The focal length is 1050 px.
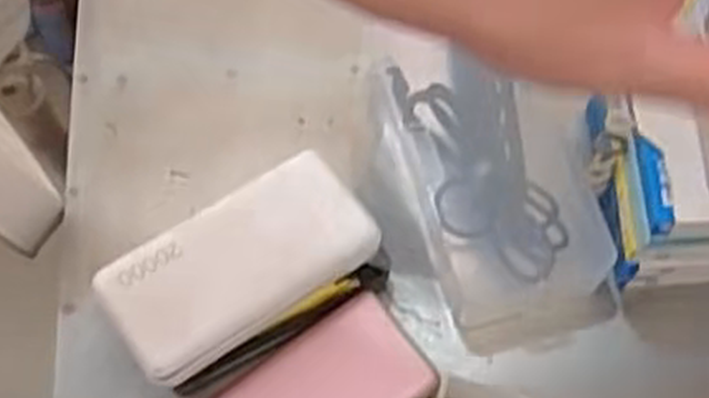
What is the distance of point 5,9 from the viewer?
0.66m

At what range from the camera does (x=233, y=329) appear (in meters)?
0.51

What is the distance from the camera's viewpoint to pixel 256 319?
1.721 feet

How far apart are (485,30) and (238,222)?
25.3cm

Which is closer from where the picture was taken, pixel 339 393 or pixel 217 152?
pixel 339 393

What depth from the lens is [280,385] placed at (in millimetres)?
541

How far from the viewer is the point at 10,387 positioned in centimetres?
152.2

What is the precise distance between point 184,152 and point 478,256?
184 millimetres

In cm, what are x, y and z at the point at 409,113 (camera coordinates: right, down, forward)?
(3.1, -4.9, 60.1)

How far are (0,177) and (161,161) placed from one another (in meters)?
0.11

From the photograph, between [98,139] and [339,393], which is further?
[98,139]

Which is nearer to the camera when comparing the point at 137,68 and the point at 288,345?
the point at 288,345

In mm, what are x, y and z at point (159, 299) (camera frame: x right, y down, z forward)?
(-96, 50, 516)

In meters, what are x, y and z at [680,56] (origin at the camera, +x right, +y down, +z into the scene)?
(0.090, -0.039, 0.287)

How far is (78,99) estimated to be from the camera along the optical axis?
0.64 m

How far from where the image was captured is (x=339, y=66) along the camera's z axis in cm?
65.2

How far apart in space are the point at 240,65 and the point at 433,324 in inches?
8.10

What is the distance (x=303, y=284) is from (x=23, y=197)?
16.2 centimetres

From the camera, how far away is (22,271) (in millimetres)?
1553

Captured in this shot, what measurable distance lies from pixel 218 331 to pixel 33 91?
301 millimetres

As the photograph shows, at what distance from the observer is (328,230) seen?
529 mm
